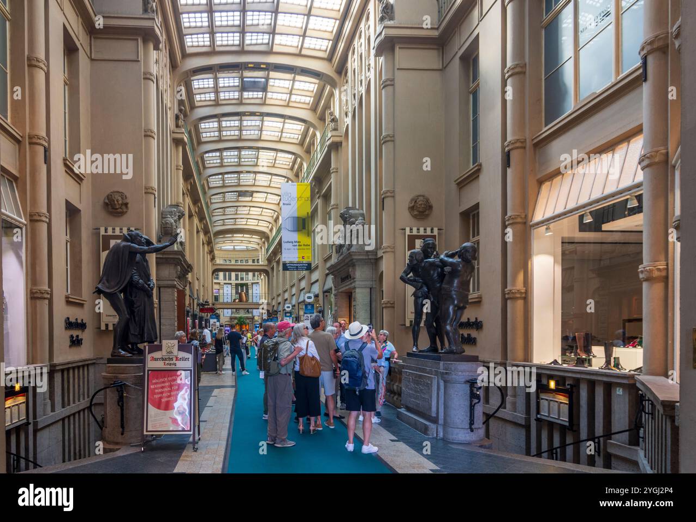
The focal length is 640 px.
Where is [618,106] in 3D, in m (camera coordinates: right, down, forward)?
(4.05, -2.32, 9.62)

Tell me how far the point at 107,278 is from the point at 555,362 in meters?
7.57

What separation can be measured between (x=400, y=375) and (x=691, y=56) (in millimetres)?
10919

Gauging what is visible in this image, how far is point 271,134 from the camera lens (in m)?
38.3

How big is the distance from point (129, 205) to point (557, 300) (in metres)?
10.5

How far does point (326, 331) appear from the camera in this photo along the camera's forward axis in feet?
37.2

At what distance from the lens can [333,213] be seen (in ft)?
103

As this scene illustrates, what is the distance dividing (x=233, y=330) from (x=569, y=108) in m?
15.8

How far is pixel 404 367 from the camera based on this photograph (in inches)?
471

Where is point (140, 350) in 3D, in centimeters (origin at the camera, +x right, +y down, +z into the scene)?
(-298, 129, 917)

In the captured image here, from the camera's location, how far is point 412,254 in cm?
1088

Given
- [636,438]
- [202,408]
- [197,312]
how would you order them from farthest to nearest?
[197,312] → [202,408] → [636,438]

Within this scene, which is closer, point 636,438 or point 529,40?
point 636,438

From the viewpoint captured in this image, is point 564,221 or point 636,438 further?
point 564,221

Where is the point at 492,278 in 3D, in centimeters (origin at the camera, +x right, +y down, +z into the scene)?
(309, 37, 1371)

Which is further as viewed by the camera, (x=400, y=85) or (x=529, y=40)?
(x=400, y=85)

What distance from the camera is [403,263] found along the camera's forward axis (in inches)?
716

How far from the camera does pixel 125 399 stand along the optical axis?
8.49m

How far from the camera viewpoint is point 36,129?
11276mm

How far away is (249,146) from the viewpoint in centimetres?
3810

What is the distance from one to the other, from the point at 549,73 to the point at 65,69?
11.0 metres

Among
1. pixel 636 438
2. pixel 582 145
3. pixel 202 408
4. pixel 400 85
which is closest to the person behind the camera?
pixel 636 438

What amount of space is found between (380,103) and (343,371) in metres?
13.8
